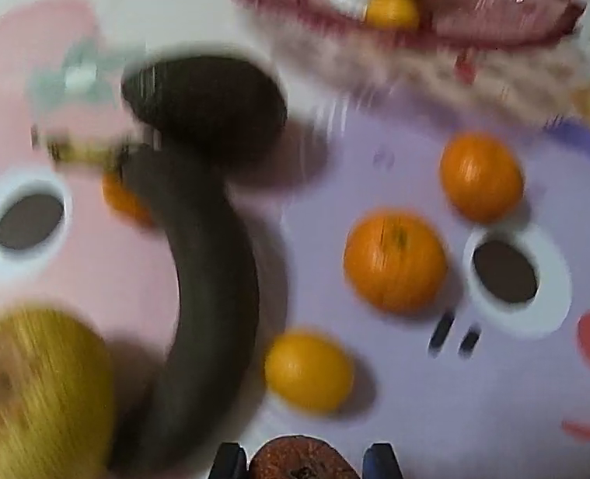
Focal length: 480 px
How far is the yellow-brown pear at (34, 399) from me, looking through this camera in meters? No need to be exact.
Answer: Roughly 0.13 m from the viewpoint.
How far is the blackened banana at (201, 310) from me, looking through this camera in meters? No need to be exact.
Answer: Roughly 0.18 m from the viewpoint.
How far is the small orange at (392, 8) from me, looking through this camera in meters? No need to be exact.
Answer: Roughly 0.27 m from the viewpoint.
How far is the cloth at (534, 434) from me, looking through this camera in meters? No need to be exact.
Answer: Roughly 0.19 m from the viewpoint.
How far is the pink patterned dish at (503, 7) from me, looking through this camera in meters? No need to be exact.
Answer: Roughly 0.30 m from the viewpoint.
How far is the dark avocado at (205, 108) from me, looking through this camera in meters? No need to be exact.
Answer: Roughly 0.19 m from the viewpoint.
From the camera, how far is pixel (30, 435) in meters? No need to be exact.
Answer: Pixel (30, 435) sits about 0.12 m away.
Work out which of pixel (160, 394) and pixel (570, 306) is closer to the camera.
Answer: Pixel (160, 394) is in front.
